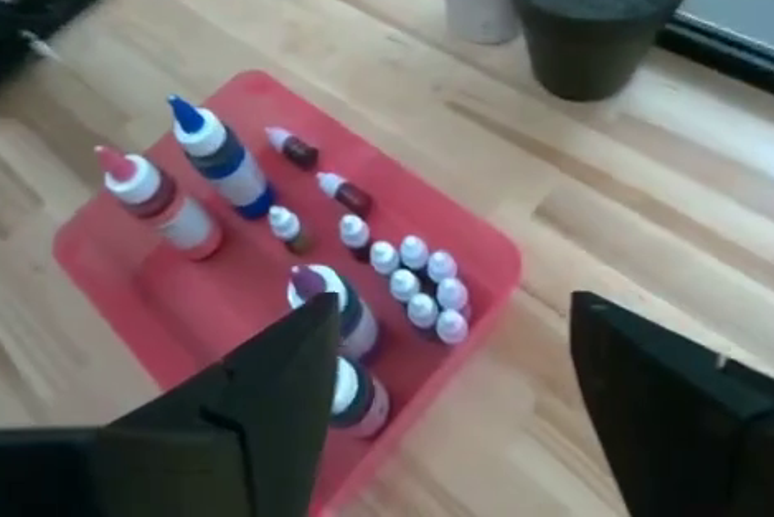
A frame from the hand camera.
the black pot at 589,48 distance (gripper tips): 11.2 in.
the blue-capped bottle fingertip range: 10.8 in.
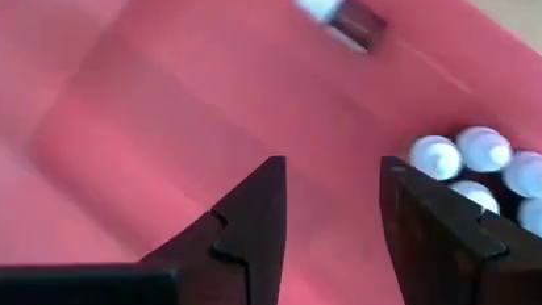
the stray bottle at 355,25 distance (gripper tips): 3.9 in.
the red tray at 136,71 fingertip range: 5.8 in.
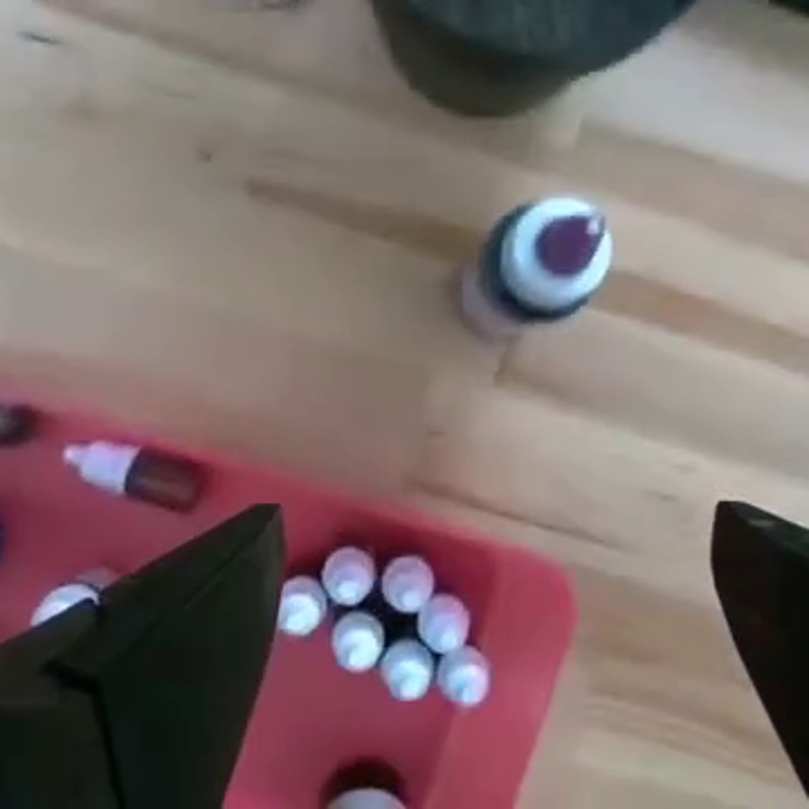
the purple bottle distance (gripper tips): 3.9 in.
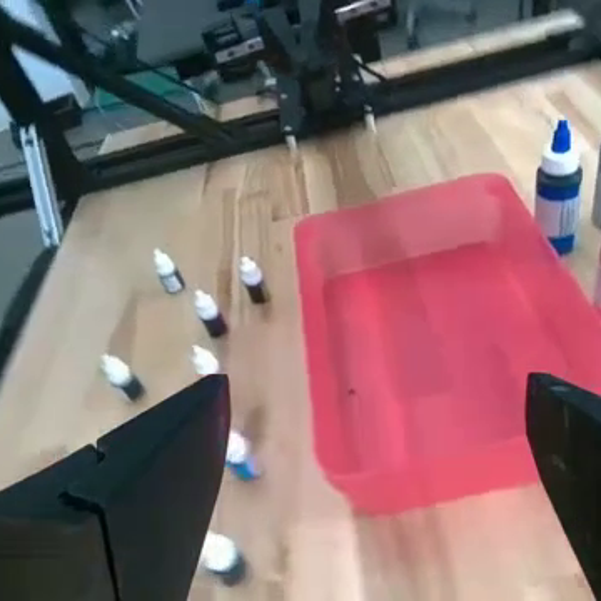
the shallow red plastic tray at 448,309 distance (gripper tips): 13.9 in.
